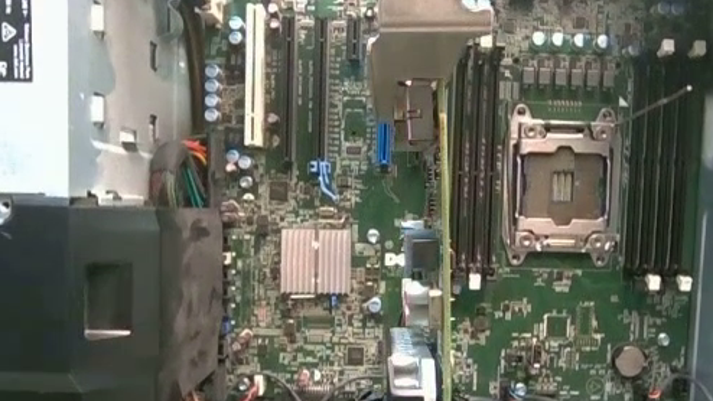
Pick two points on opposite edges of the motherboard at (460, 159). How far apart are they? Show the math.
True size ~ 30.7 cm
Edges: (220, 152), (696, 166)
Apparent size = sqrt((696 - 220)**2 + (166 - 152)**2) = 476 px
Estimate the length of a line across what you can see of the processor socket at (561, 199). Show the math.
True size ~ 8.3 cm
Edges: (561, 121), (561, 251)
Apparent size = 251 - 121 = 130 px
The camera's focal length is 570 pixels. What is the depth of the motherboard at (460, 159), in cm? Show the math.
Depth = focal length * true size / apparent size = 570 * 30.7 / 476 = 36.8 cm
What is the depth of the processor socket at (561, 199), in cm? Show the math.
Depth = focal length * true size / apparent size = 570 * 8.3 / 130 = 36.4 cm
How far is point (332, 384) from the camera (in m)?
0.374
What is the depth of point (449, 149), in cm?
36.1
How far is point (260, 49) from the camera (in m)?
0.350
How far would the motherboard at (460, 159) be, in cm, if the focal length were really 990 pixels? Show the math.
Depth = focal length * true size / apparent size = 990 * 30.7 / 476 = 63.9 cm
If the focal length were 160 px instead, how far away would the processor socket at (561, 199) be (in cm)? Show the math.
Depth = focal length * true size / apparent size = 160 * 8.3 / 130 = 10.2 cm
